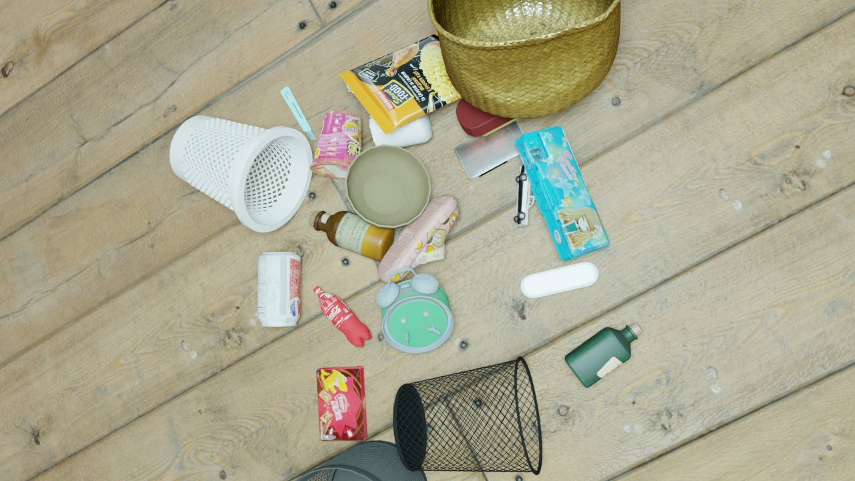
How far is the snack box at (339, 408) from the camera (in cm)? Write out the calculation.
Opposite edges: (339, 367), (343, 440)
Actual size across the line of sight ≈ 13.6 cm
Size in the image = √((343 − 339)² + (440 − 367)²) = 73 px
Focal length ≈ 610 px
Distance = focal length × actual size ÷ size in the image = 610 × 13.6 ÷ 73 = 113.6 cm
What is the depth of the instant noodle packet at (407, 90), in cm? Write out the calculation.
Opposite edges: (347, 85), (440, 46)
Actual size across the line of sight ≈ 18.0 cm
Size in the image = √((440 − 347)² + (85 − 46)²) = 101 px
Distance = focal length × actual size ÷ size in the image = 610 × 18.0 ÷ 101 = 108.7 cm
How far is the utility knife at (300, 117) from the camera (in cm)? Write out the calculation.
Opposite edges: (283, 87), (312, 140)
Actual size across the line of sight ≈ 11.8 cm
Size in the image = √((312 − 283)² + (140 − 87)²) = 60 px
Distance = focal length × actual size ÷ size in the image = 610 × 11.8 ÷ 60 = 120.0 cm
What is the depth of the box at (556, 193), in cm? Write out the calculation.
Opposite edges: (534, 131), (585, 254)
Actual size across the line of sight ≈ 22.8 cm
Size in the image = √((585 − 534)² + (254 − 131)²) = 133 px
Distance = focal length × actual size ÷ size in the image = 610 × 22.8 ÷ 133 = 104.6 cm
